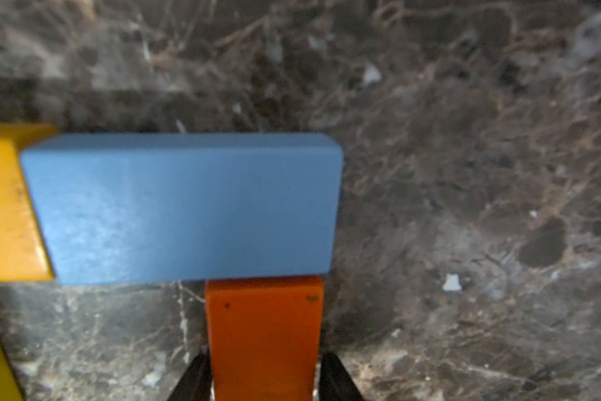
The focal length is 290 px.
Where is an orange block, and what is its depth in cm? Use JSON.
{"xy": [264, 315], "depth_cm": 7.5}
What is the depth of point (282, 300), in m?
0.074
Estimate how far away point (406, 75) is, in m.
0.067
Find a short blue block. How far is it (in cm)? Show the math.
Pixel: (153, 208)
Edge pixels: (34, 209), (337, 206)
Size in the image = √((337 - 34)² + (209 - 206)²) = 303 px
True size ≈ 6.0 cm
Distance from the camera = focal length × true size / size in the image = 290 × 6.0 / 303 = 5.7 cm
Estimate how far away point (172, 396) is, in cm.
7.3
